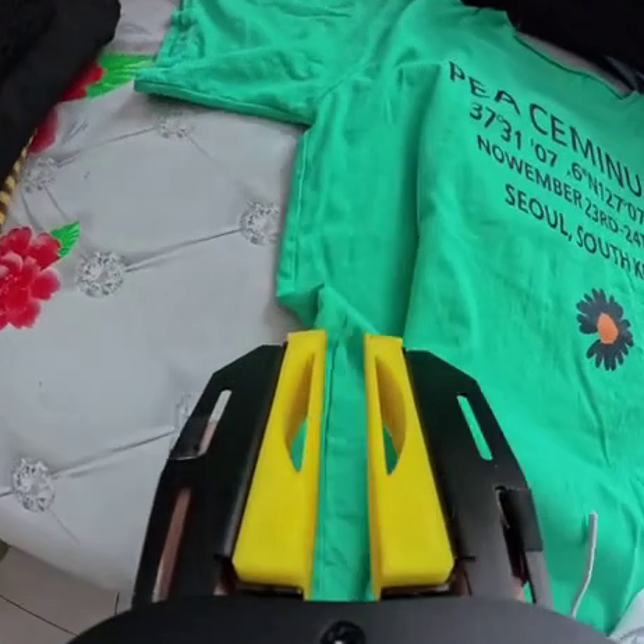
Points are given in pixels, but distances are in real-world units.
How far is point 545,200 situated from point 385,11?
32.5 centimetres

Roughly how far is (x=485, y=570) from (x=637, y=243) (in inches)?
20.64

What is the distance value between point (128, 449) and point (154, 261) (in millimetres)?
153

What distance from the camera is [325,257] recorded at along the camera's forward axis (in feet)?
1.07

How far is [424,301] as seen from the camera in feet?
1.01

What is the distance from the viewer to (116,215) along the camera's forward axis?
0.32 meters

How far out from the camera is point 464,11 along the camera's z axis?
453mm

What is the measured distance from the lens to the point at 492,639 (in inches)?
1.67

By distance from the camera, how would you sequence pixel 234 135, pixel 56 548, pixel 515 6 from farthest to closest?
pixel 515 6, pixel 234 135, pixel 56 548

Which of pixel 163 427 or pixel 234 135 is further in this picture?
pixel 234 135

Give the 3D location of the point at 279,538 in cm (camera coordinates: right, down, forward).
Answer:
(-0.8, 4.0, 6.5)

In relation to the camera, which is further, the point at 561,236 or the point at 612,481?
the point at 561,236

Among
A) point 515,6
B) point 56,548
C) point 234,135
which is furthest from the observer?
point 515,6

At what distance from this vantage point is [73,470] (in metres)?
0.26

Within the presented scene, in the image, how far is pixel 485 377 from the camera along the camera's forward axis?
0.31 m

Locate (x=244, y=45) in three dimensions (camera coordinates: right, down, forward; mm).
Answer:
(-92, -314, 382)

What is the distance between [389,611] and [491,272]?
33.1 cm

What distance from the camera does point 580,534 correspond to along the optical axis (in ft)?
0.90

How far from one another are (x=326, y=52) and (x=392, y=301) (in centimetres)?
30.5

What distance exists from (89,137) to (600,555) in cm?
64.8

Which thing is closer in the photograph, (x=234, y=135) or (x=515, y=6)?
(x=234, y=135)

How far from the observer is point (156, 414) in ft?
0.91

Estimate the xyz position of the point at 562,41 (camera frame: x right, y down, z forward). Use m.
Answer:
(0.397, -0.486, 0.489)
